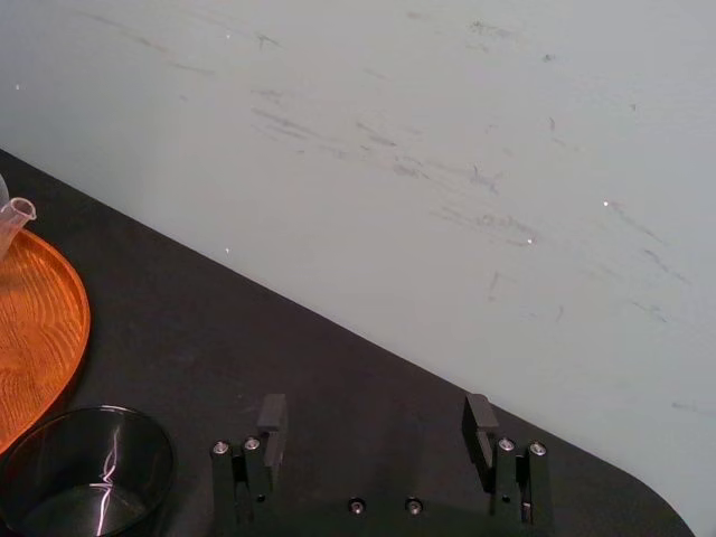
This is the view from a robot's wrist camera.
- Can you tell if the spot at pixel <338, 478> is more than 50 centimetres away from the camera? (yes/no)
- no
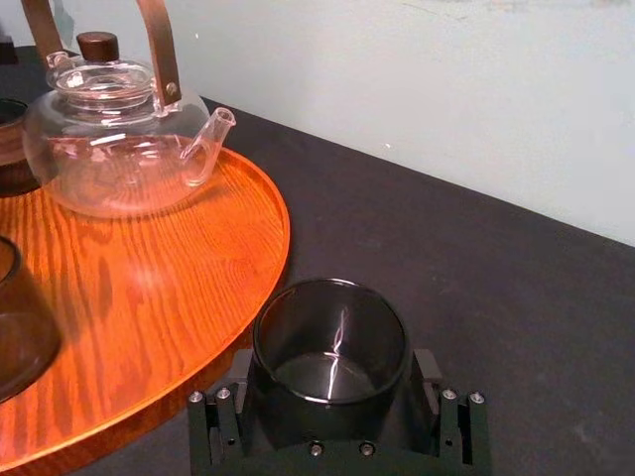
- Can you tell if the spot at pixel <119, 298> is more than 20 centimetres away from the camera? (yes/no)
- yes
